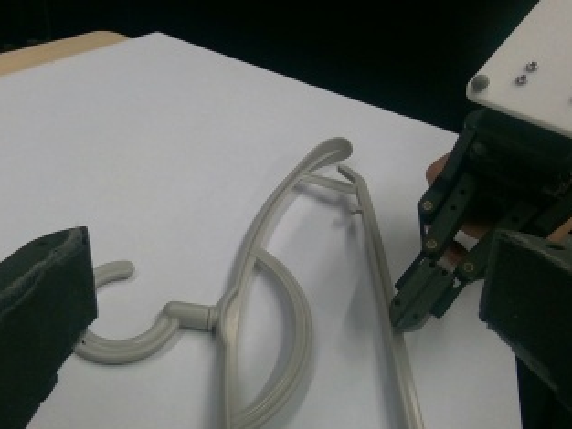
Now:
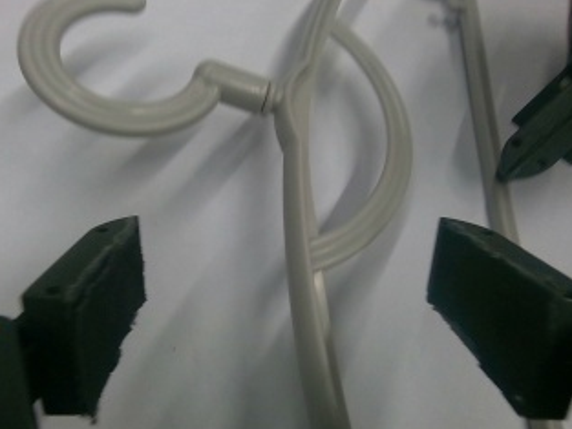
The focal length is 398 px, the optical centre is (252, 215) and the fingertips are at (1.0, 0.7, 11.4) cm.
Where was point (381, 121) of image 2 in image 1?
[289, 317]
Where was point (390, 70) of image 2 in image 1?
[296, 274]
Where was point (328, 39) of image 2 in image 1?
[254, 263]
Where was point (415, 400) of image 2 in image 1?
out of view
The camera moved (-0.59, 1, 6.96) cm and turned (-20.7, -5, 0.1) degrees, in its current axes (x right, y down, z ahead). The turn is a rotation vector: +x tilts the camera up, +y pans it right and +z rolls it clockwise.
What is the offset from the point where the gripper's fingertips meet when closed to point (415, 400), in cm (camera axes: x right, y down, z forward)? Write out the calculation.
Same point in image 1: out of view, so can't triangulate
Estimated depth ≈ 12.9 cm
Right of the camera = (x − centre x) × depth ÷ focal length = (415 − 252) × 12.9 ÷ 398 = 5.3 cm
Down from the camera = (y − centre y) × depth ÷ focal length = (400 − 215) × 12.9 ÷ 398 = 6.0 cm
From the fingertips = (right, down, depth) − fingertips = (5.3, 6.0, 12.9) − (1.0, 0.7, 11.4) = (4.3, 5.3, 1.5) cm
Between the fingers? no
